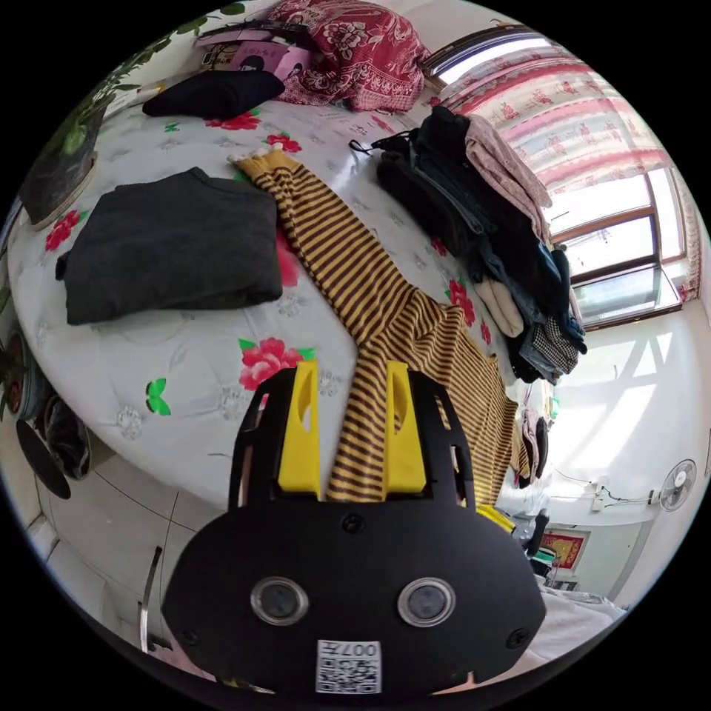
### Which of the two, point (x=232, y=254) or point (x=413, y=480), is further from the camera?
Point (x=232, y=254)

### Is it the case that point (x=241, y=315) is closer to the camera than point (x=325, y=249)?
Yep

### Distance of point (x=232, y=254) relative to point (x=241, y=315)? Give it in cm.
About 8.4 centimeters

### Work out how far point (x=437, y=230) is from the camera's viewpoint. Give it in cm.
About 55.5 centimeters

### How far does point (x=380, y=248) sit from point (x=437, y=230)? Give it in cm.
About 31.7 centimeters

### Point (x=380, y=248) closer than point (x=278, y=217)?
Nope

